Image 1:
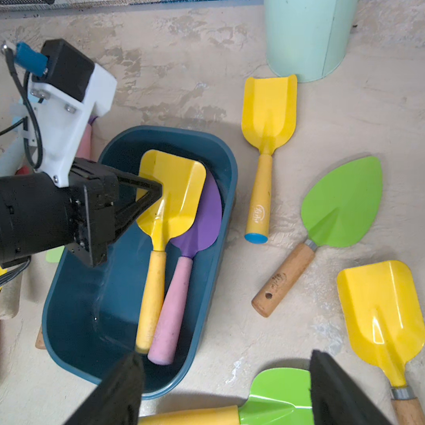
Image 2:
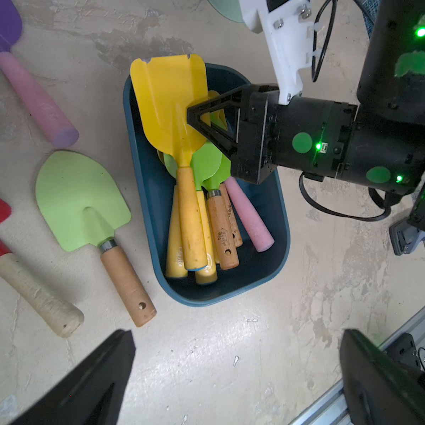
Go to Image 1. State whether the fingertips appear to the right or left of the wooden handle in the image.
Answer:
Left.
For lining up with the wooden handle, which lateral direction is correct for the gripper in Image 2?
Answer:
Left.
